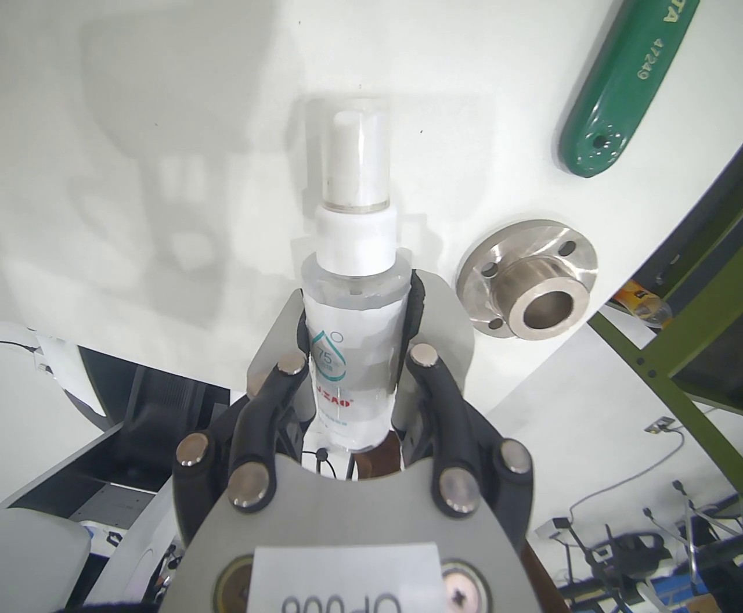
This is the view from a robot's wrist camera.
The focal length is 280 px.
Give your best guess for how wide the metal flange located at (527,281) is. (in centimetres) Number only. 6
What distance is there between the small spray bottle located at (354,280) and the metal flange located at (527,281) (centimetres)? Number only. 6
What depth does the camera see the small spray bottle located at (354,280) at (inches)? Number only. 4
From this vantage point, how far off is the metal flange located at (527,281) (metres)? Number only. 0.10
